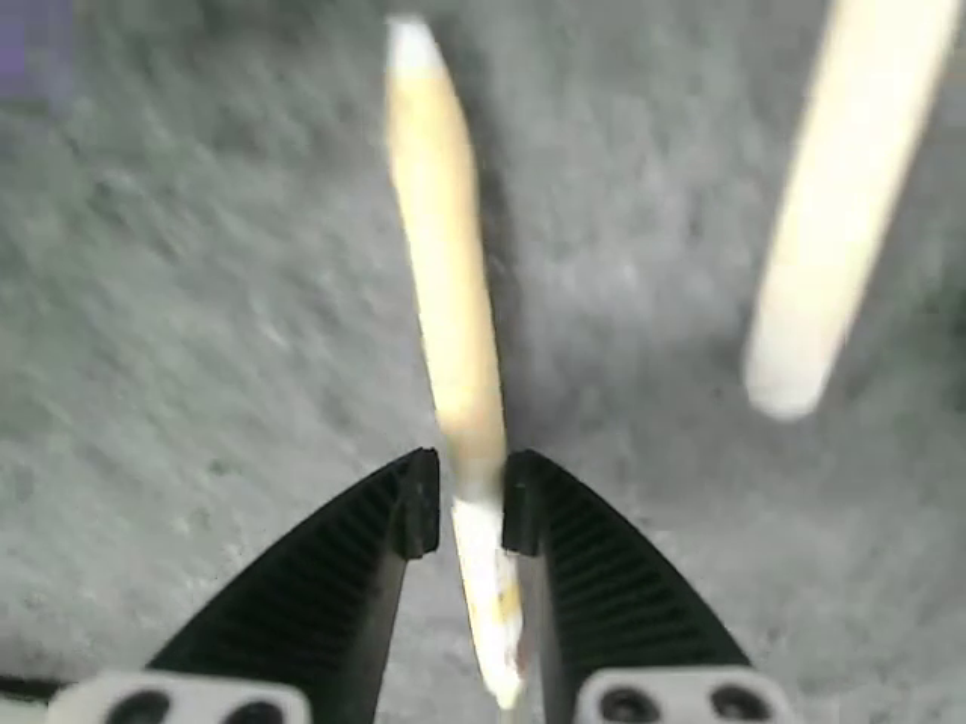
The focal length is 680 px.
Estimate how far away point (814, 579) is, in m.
0.137
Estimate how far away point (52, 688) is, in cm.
20.8
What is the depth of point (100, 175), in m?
0.109
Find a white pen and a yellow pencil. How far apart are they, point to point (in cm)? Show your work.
White pen: at (838, 198), depth ≈ 9.1 cm
Yellow pencil: at (446, 288), depth ≈ 10.5 cm
Gap in the image plane ≈ 5.4 cm
Depth gap = 10.5 - 9.1 = 1.4 cm
Total distance = sqrt(gap in the image plane^2 + depth gap^2) = sqrt(5.4^2 + 1.4^2) = 5.6 cm
